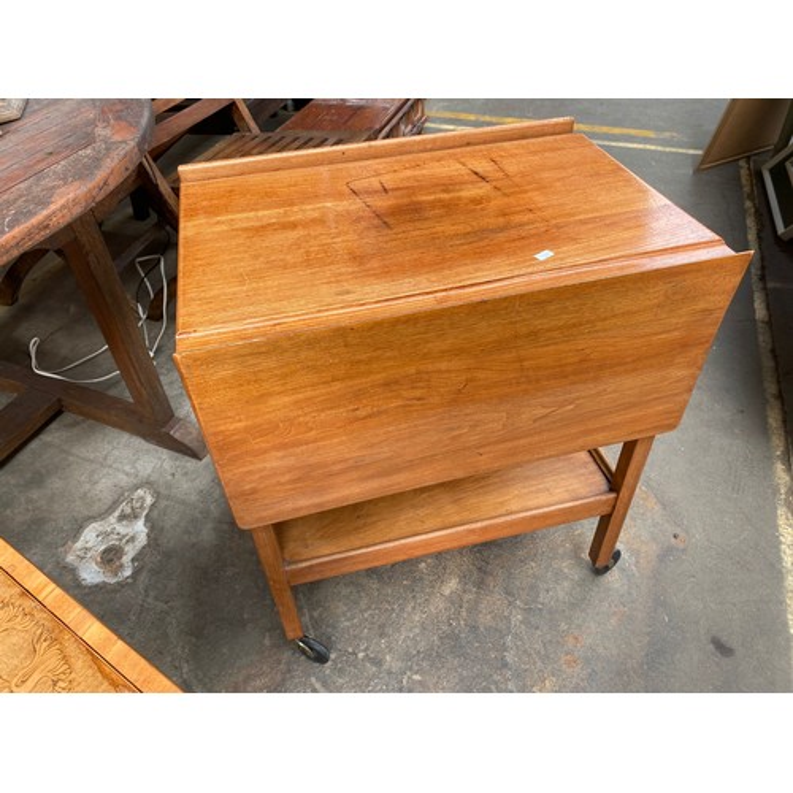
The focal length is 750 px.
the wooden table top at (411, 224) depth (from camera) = 0.956 m
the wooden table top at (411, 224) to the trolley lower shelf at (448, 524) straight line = 0.463 m
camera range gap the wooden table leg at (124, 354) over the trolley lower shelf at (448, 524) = 0.254 m
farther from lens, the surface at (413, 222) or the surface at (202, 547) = the surface at (202, 547)
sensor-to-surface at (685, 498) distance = 1.453 m
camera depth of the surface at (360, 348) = 0.847 m
